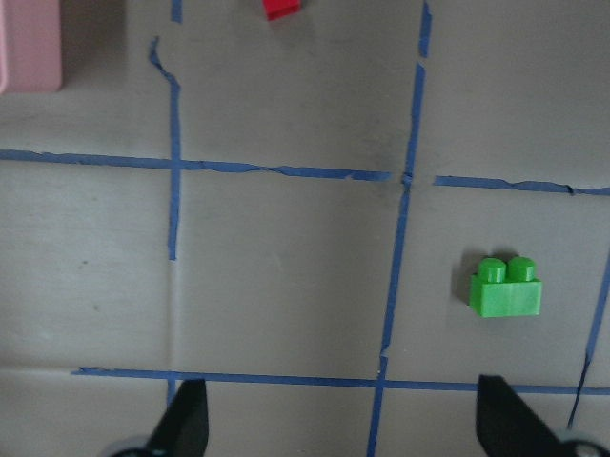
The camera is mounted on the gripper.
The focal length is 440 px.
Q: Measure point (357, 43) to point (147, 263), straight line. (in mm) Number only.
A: 312
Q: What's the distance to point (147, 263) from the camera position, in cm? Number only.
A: 47.4
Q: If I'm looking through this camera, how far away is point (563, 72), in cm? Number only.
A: 44.1
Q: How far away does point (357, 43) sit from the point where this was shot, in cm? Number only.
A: 42.9
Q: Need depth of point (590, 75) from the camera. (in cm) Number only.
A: 44.2
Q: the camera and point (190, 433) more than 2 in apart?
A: yes
